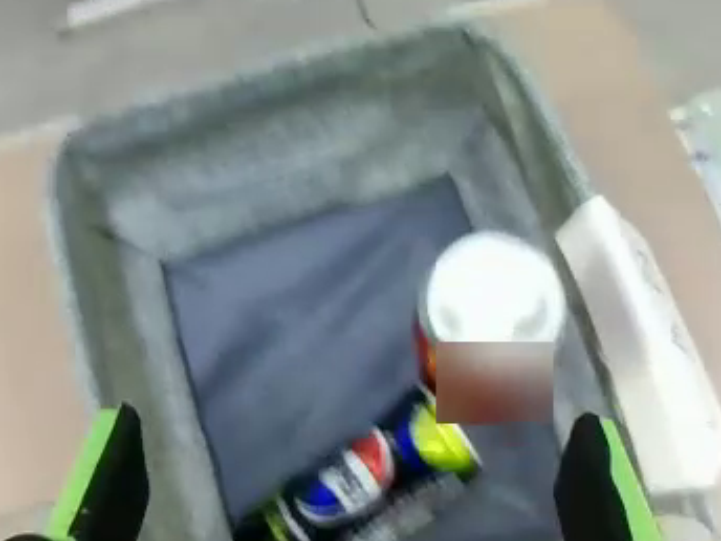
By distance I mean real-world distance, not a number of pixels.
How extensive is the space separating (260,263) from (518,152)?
0.479 ft

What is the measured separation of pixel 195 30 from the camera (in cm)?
147.5

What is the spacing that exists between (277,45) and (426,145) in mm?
1133

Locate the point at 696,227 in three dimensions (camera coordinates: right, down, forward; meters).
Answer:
(0.186, -0.023, 0.392)

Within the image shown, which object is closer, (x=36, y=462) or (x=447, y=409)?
(x=447, y=409)

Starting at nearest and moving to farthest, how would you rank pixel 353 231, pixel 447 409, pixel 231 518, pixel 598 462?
pixel 598 462
pixel 447 409
pixel 231 518
pixel 353 231

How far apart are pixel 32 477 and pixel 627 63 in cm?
41.6

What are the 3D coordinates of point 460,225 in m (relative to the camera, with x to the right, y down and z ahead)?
(0.053, -0.024, 0.399)

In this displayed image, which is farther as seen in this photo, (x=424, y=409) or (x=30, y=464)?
(x=30, y=464)

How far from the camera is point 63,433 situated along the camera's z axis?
0.382 meters

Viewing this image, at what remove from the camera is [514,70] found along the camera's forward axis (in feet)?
1.090

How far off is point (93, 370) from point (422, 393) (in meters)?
0.140

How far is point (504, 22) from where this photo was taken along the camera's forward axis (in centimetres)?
44.3

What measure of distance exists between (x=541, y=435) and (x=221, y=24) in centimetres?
130.9

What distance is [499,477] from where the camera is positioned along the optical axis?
357mm

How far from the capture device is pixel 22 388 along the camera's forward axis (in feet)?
1.284

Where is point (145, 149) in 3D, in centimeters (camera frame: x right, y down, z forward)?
(-10.2, -5.7, 34.9)

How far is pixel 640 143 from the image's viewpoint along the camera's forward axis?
0.411 meters

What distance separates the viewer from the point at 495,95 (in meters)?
0.374

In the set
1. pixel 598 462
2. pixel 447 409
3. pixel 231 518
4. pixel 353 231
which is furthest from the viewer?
pixel 353 231

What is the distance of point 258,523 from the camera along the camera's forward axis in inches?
12.46

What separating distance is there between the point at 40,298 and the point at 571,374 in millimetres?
292
